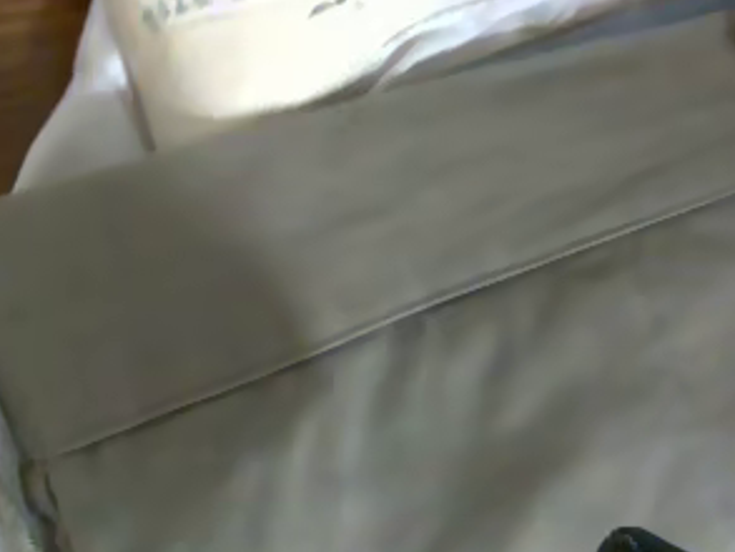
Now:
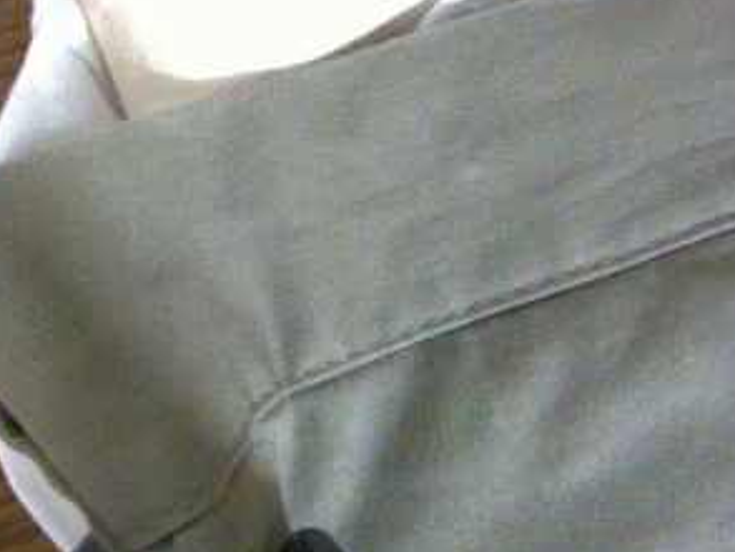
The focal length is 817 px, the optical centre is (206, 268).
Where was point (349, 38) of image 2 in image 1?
[330, 90]
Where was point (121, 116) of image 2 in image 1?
[148, 141]
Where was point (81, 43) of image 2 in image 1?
[117, 81]
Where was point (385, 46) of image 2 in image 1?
[356, 97]
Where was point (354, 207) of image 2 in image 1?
[334, 213]
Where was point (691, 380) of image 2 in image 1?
[564, 349]
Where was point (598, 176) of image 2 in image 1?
[500, 200]
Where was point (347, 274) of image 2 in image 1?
[329, 263]
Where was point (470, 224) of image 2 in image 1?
[414, 230]
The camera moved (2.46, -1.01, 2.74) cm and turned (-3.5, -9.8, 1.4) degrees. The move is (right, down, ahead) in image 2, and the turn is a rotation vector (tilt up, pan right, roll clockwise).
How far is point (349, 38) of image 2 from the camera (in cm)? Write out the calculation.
Same point in image 1: (330, 90)
Lens distortion: small
Corrected for the turn = (330, 90) rotated by (3.5, 9.8, -1.4) degrees = (476, 23)
Shift in x = 476 - 349 = 127 px
Pixels from centre = 476 - 206 = 270 px
Depth = (focal length * move right - pixels from centre * move ahead) / shift = (817 * 2.46 - 270 * 2.74) / 127 = (2009.82 - 739.8) / 127 = 1270.02 / 127 = 10.0 cm
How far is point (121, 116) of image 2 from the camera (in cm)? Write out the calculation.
Same point in image 1: (148, 141)
Lens distortion: small
Corrected for the turn = (148, 141) rotated by (3.5, 9.8, -1.4) degrees = (285, 89)
Shift in x = 285 - 121 = 164 px
Pixels from centre = 285 - 206 = 79 px
Depth = (focal length * move right - pixels from centre * move ahead) / shift = (817 * 2.46 - 79 * 2.74) / 164 = (2009.82 - 216.46) / 164 = 1793.36 / 164 = 10.9 cm
